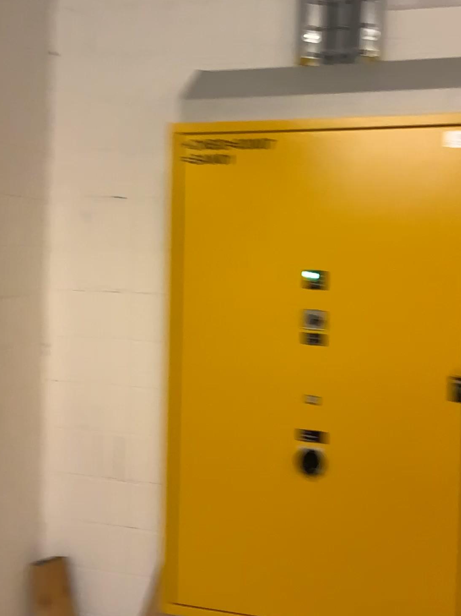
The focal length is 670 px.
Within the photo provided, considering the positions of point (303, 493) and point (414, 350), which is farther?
point (303, 493)

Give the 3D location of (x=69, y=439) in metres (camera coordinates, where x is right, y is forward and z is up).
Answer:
(-0.53, 2.26, -0.43)

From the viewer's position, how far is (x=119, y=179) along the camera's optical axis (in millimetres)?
2163

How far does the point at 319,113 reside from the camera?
167cm

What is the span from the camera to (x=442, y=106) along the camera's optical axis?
5.31 ft

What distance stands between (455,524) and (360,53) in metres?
1.28

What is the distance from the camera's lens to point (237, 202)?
1725 mm

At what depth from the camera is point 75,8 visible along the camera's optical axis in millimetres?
2146

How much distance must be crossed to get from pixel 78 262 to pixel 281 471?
38.0 inches

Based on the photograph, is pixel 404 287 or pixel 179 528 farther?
pixel 179 528

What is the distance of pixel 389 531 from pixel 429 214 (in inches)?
30.5

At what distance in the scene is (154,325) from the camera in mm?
2159

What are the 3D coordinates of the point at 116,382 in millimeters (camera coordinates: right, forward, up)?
(-369, 2214, -241)

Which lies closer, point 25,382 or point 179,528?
point 179,528

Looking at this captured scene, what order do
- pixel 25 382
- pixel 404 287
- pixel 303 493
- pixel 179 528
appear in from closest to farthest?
pixel 404 287, pixel 303 493, pixel 179 528, pixel 25 382

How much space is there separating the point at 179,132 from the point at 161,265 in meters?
0.46

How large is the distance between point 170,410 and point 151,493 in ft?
0.92

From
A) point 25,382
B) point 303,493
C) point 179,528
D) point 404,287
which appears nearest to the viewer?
point 404,287

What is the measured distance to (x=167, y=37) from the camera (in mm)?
2077

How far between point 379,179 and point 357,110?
19cm

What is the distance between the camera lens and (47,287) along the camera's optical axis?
2.12 meters

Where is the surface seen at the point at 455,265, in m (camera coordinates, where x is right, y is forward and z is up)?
(0.53, 1.58, 0.10)

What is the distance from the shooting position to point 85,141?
2176mm
